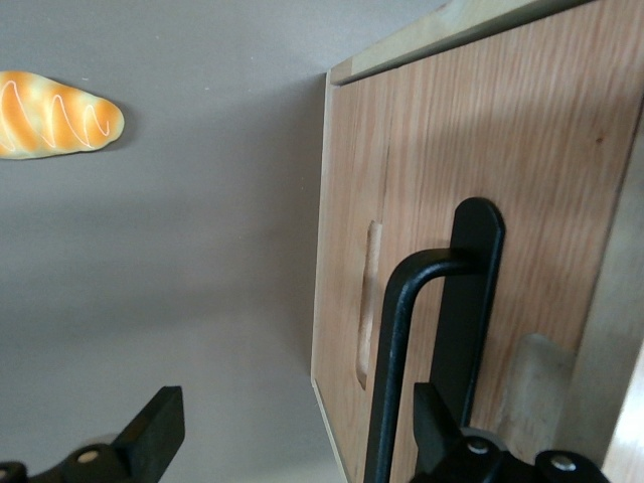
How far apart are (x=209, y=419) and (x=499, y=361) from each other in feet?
1.282

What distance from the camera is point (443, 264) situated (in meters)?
0.146

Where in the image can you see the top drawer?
[473, 171]

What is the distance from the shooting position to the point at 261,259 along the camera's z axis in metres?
0.401

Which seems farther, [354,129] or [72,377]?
[72,377]

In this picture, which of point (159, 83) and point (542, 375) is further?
point (159, 83)

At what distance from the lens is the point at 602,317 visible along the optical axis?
9.6 cm

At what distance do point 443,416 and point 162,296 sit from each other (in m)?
0.333

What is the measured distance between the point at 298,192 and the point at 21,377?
1.063 feet

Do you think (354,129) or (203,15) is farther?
(203,15)

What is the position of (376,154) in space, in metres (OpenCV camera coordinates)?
(0.033, -0.059, 0.249)

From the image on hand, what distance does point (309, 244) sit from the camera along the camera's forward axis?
408 millimetres

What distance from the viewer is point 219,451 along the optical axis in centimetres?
45.8

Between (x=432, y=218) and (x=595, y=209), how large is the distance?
86 millimetres

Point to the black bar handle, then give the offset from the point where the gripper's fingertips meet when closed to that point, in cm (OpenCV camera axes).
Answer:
(397, 352), offset (4.1, -1.0, -0.8)

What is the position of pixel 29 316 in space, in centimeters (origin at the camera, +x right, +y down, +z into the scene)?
(-27.6, 6.5, 36.2)

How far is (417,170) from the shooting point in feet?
0.641

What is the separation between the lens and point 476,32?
0.145 meters

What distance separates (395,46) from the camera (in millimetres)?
209
